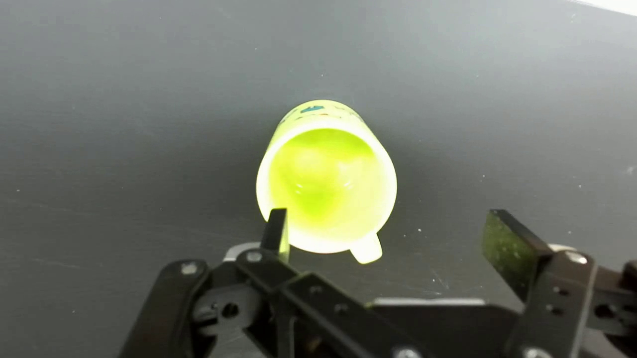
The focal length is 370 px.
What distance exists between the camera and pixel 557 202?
33.8 centimetres

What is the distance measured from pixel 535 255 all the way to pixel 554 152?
0.240 metres

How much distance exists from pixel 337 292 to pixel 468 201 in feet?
0.902

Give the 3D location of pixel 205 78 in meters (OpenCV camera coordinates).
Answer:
(-0.092, -0.082, 0.291)

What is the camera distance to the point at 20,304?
0.363 metres

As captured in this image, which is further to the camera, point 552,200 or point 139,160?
point 552,200

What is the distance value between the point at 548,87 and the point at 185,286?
31.9 cm

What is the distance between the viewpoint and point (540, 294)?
3.58 inches

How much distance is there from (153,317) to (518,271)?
12.3 centimetres

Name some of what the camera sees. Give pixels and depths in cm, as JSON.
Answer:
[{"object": "cup", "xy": [324, 173], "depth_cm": 31.8}]

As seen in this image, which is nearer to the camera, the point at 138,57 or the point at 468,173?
the point at 138,57

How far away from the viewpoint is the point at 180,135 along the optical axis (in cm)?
30.6

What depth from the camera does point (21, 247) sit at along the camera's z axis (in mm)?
340

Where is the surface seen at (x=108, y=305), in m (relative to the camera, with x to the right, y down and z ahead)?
(-0.213, 0.125, 0.366)

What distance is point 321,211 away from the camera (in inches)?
11.25

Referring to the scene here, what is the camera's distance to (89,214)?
1.080 feet

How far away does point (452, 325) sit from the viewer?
8.8 centimetres

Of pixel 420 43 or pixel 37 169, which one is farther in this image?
pixel 37 169
